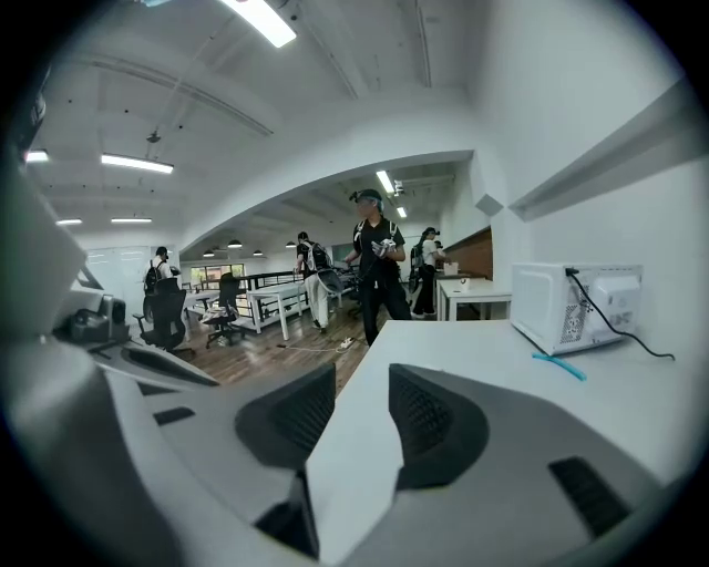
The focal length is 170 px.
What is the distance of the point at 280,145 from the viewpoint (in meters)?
2.019

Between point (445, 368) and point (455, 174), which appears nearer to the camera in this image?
point (445, 368)

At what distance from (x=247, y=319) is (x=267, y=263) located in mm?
2744

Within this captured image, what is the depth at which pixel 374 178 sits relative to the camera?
3561 millimetres

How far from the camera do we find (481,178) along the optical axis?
1.221m

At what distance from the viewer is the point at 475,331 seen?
54.5cm

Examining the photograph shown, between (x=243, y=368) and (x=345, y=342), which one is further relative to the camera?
(x=345, y=342)

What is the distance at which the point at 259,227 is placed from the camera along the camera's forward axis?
4841 mm

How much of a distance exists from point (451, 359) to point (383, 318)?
2.478 metres

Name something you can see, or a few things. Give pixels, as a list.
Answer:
- blue straw (559, 367)

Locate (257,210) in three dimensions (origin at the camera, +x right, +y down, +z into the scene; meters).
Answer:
(-1.739, -1.233, 2.533)

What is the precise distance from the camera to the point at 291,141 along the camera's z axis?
6.378ft

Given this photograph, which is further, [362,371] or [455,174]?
[455,174]

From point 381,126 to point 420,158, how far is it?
613mm

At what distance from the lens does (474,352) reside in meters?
0.416

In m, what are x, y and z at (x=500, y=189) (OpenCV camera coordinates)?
(1.273, -0.823, 1.114)

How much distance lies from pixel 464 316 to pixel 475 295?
1.673 m

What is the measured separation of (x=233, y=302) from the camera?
7.636 feet
